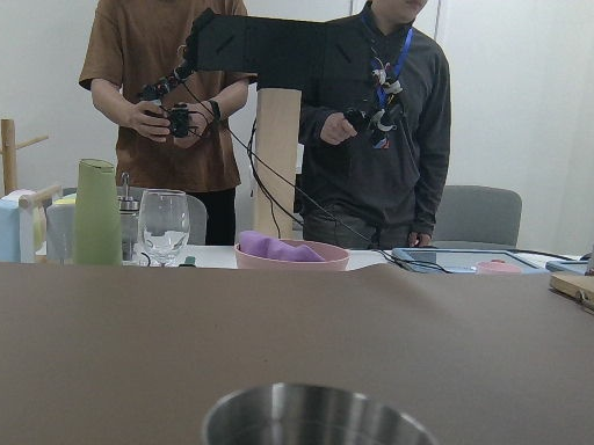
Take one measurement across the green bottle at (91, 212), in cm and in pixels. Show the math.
Real size ≈ 5.6 cm
Edges: (75, 212), (117, 212)
Size in pixels = 117 − 75 = 42 px
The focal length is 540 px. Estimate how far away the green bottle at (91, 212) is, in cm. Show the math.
Distance from the camera = focal length × real size / size in pixels = 540 × 5.6 / 42 = 72.0 cm
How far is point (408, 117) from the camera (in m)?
1.664
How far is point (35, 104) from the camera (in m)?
2.384
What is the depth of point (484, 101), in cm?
267.3
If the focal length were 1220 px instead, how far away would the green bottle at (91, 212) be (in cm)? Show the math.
Distance from the camera = focal length × real size / size in pixels = 1220 × 5.6 / 42 = 162.7 cm
